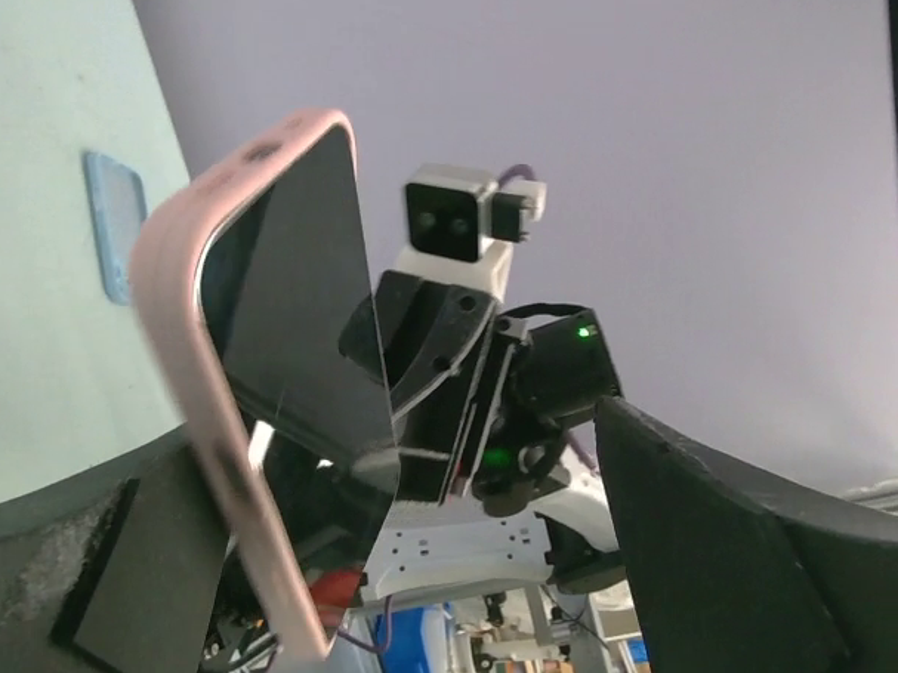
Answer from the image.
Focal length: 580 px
- Need the left-right offset of the pink phone case at (268, 567) wrt the fingertips.
- left by 1.3 in
